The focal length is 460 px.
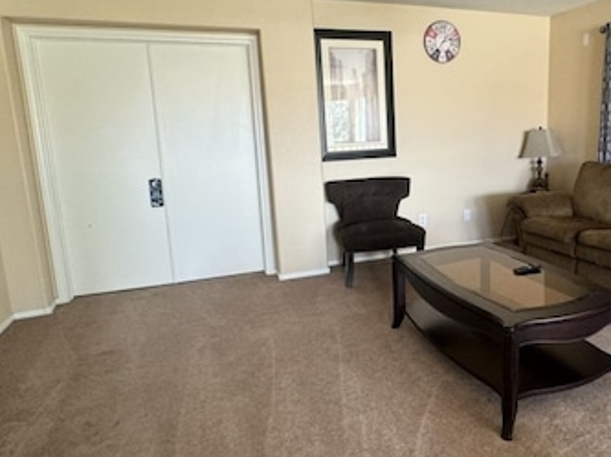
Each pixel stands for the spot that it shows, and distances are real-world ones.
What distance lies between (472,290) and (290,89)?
239cm

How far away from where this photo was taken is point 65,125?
13.0ft

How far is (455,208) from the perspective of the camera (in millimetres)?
4611

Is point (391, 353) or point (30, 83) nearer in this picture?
point (391, 353)

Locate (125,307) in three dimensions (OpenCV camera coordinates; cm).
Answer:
(-128, 58, 391)

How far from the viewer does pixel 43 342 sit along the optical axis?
11.3ft

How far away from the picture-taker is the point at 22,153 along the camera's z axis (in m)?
3.73

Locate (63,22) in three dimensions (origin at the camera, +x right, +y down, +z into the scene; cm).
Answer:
(-164, -148, 367)

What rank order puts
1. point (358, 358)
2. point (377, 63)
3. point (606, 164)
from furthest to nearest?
point (377, 63), point (606, 164), point (358, 358)

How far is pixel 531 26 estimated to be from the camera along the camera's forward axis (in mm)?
4355

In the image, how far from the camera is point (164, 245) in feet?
14.1

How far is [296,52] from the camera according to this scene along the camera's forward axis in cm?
381

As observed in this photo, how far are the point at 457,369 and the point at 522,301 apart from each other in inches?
23.5

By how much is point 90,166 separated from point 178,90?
0.90 m

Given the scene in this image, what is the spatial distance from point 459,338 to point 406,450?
2.53 ft

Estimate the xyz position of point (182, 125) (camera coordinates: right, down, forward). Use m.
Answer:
(-0.94, -0.86, 4.08)

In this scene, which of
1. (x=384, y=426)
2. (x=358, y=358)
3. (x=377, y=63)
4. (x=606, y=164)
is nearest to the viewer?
(x=384, y=426)

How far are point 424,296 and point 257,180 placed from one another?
2.26 m

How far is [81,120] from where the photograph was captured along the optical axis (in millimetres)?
3969

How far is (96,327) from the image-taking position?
3.58 meters

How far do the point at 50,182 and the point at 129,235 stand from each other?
2.21 ft

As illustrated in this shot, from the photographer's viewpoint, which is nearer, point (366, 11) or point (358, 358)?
point (358, 358)

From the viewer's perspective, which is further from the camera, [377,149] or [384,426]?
[377,149]
